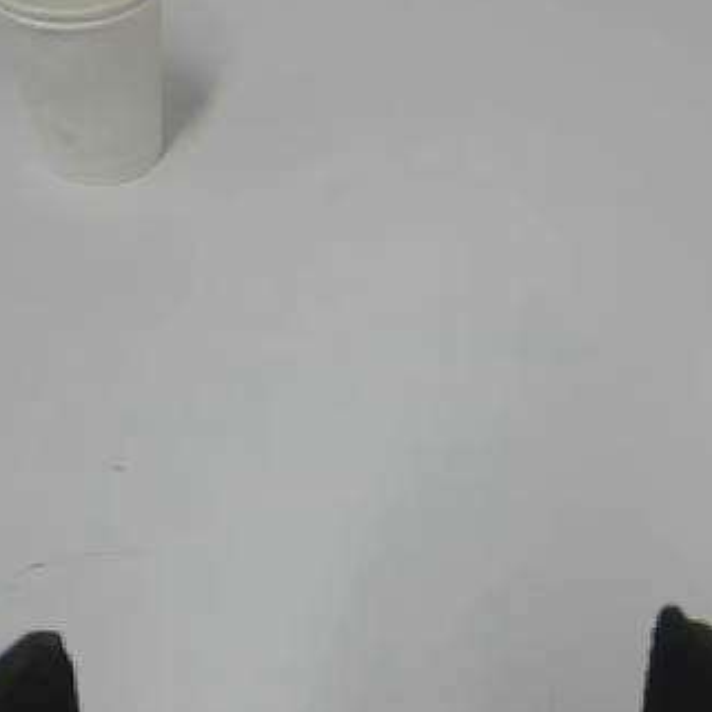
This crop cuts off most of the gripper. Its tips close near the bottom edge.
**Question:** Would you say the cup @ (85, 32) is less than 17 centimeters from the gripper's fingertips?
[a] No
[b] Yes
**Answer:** a

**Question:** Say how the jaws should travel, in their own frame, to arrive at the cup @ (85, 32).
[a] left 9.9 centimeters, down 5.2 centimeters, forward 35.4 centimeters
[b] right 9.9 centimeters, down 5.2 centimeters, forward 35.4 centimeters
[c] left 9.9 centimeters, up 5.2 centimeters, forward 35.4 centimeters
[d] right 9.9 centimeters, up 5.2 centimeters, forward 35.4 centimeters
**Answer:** c

